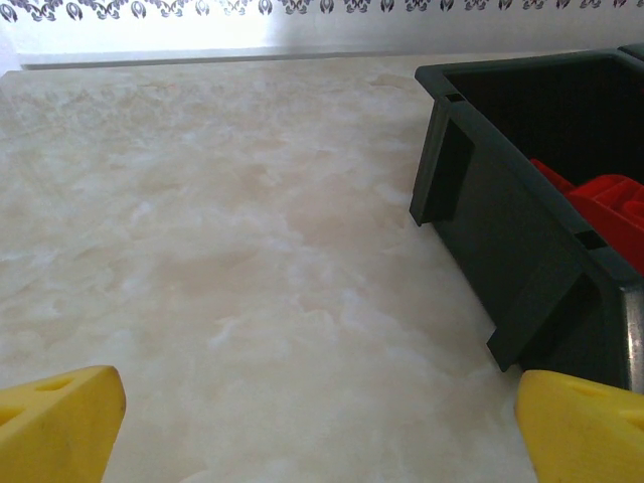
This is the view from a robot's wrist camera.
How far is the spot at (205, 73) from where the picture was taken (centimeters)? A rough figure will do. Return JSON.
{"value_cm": 37}
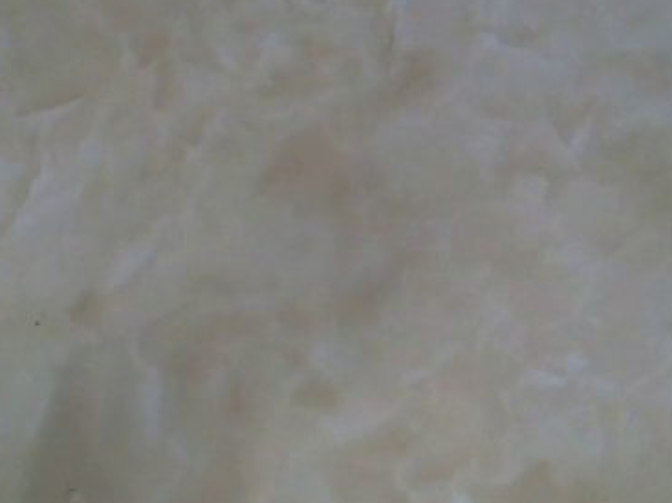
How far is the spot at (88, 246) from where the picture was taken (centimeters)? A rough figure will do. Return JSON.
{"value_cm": 23}
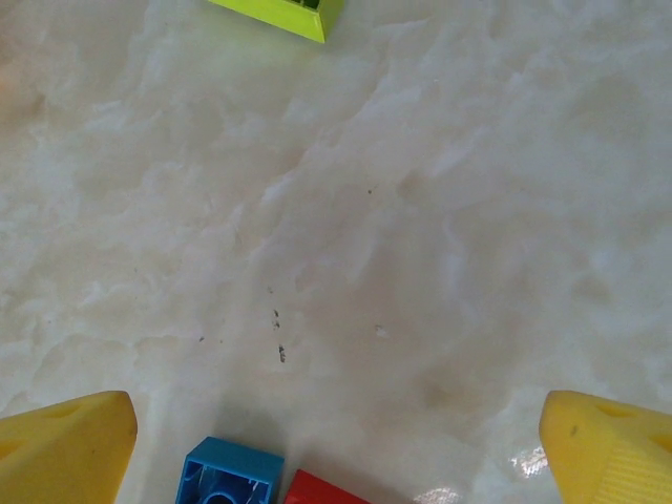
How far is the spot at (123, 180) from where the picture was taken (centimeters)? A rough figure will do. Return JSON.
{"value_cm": 18}
